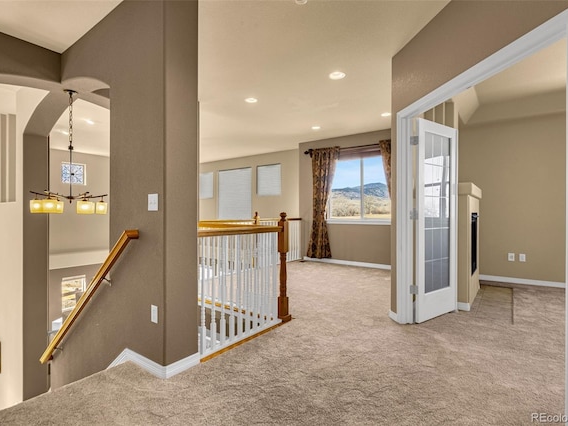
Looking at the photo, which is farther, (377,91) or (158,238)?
(377,91)

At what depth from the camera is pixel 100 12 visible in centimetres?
253

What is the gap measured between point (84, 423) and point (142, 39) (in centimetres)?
242

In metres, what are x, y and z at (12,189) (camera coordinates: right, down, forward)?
(-4.27, -0.37, 4.91)

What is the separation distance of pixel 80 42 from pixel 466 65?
323 centimetres

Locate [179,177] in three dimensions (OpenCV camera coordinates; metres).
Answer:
(-0.72, -0.25, 2.19)

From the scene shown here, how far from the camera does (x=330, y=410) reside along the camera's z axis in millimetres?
1773

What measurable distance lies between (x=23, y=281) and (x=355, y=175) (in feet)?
19.3

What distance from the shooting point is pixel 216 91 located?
4.13m

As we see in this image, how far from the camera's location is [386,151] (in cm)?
606

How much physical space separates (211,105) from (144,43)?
2.49m

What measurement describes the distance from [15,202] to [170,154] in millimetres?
4019

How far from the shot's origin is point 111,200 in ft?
8.32

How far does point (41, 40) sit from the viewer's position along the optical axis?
113 inches

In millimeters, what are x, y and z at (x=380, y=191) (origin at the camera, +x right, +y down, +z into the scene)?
(1911, -427, 6391)

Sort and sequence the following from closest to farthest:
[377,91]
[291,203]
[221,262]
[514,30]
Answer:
1. [514,30]
2. [221,262]
3. [377,91]
4. [291,203]

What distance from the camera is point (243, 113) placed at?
5094 millimetres

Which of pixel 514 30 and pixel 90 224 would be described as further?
pixel 90 224

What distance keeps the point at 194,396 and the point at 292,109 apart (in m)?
4.15

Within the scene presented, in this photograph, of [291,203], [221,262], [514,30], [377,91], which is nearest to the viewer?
[514,30]

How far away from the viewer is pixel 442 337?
283 centimetres

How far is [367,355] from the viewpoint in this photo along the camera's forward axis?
8.09 feet

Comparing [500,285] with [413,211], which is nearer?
[413,211]
